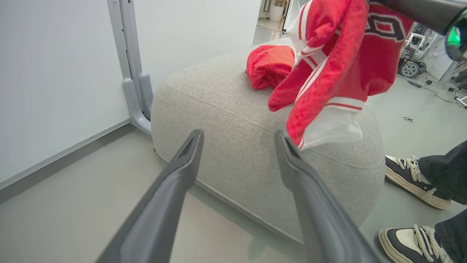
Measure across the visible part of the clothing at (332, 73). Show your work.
Real size ≈ 11.1 cm
Endpoints: (295, 62), (386, 90)
Size in pixels = √((386 - 295)² + (90 - 62)²) = 95 px
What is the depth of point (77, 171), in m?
0.546
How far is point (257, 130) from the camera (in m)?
0.337
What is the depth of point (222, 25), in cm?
94.4
